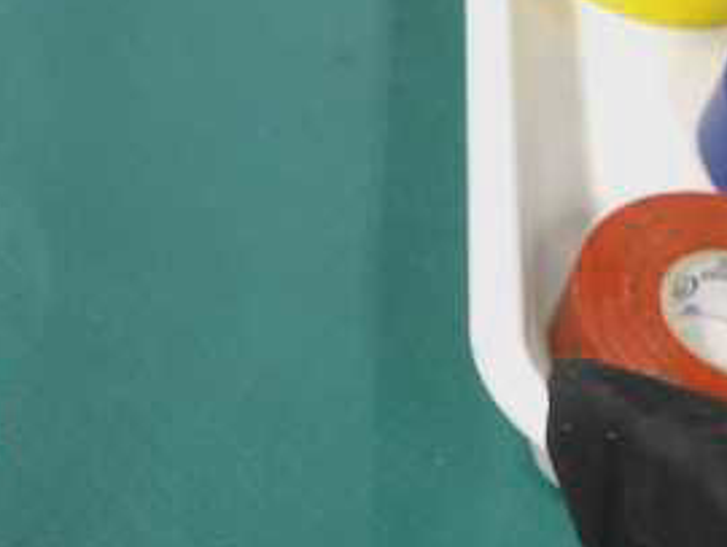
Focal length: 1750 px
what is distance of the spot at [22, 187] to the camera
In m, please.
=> 0.392
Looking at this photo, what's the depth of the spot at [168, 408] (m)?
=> 0.357
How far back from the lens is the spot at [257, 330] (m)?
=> 0.377
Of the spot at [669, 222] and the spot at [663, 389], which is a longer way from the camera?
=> spot at [669, 222]
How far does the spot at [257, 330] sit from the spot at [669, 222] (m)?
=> 0.095
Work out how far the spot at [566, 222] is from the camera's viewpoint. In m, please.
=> 0.415
